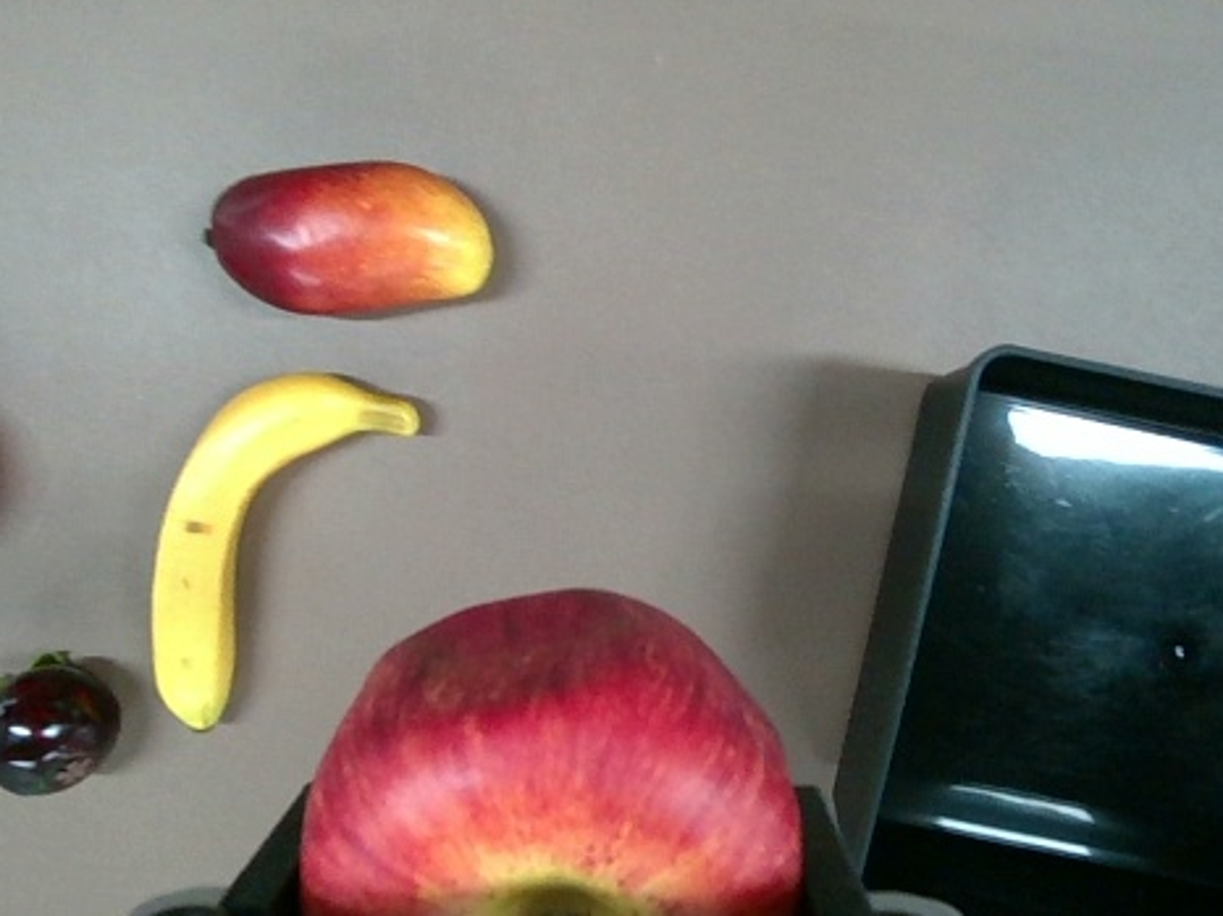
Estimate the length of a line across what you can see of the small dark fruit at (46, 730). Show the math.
True span ≈ 5.9 cm
Opposite edges: (20, 671), (72, 786)
Apparent span = √((72 - 20)² + (786 - 671)²) = 126 px
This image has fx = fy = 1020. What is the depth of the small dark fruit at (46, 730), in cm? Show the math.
Depth = focal length · true span / apparent span = 1020 · 5.9 / 126 = 47.8 cm
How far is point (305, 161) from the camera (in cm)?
47.3
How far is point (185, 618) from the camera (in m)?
0.468
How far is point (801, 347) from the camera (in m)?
0.489
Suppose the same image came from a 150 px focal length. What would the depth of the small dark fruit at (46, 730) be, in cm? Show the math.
Depth = focal length · true span / apparent span = 150 · 5.9 / 126 = 7.0 cm
